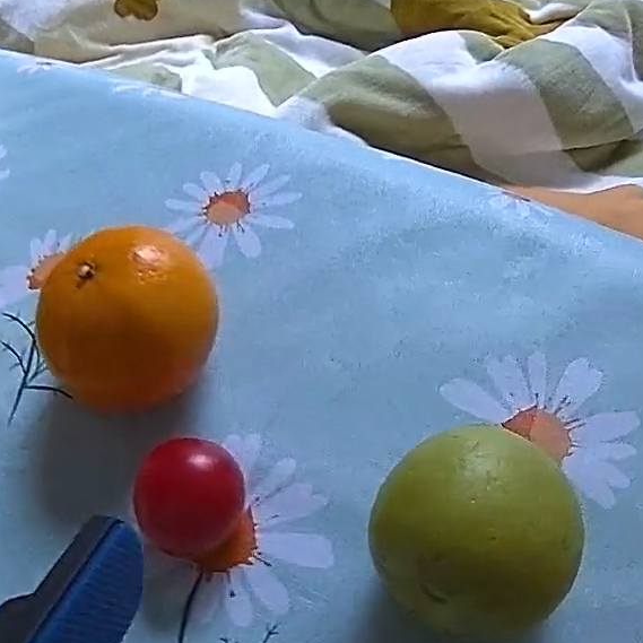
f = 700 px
Q: Between the large reddish-yellow fruit at pixel x=129, y=310 and the image centre, which has the smaller pixel x-coordinate, the object or the centre?
A: The object.
Q: Suppose the green apple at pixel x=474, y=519 is rotated so it points at the large reddish-yellow fruit at pixel x=129, y=310. Does it then point left or right in the camera's view?
A: Left.
Q: To keep the green apple in view, which half of the photo should you cover, the right or left?
A: Left.
